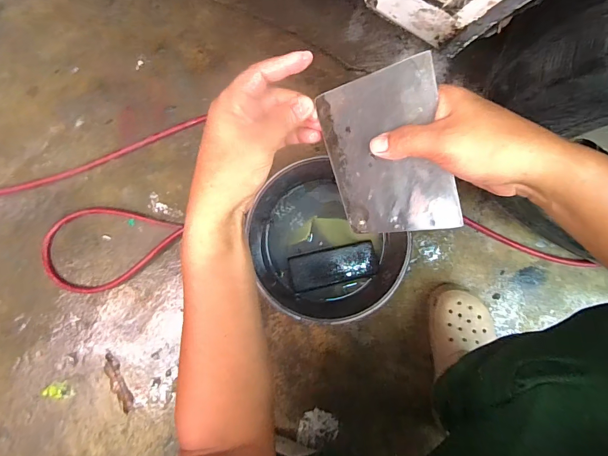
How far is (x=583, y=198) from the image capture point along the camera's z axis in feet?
0.783

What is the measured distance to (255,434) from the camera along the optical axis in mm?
347

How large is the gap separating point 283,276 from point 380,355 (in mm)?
291

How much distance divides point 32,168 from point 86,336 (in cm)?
36.0

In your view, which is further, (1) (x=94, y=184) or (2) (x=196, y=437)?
(1) (x=94, y=184)

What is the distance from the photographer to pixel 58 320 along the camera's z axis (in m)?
0.740

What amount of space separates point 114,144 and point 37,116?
178 mm

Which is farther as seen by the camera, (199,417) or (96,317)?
(96,317)

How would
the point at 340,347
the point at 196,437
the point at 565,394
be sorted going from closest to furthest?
the point at 565,394, the point at 196,437, the point at 340,347

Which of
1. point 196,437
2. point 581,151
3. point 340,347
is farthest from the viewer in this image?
point 340,347

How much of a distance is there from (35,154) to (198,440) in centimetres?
70.5

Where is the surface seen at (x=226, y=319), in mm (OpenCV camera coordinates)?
(-70, 84, 332)

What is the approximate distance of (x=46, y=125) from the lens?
762mm

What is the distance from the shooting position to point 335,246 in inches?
23.62

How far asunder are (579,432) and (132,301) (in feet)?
2.393

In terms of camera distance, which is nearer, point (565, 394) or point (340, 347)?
point (565, 394)

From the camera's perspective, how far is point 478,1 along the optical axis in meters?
0.231

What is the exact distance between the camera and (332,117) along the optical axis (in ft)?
0.986

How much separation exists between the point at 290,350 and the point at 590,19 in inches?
25.61

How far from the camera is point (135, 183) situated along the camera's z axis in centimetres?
74.4

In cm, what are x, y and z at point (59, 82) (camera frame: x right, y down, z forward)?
(-49.9, -29.9, 75.7)

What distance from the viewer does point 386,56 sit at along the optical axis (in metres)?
0.753

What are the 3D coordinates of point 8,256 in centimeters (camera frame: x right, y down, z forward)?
(-59.6, 5.7, 75.5)
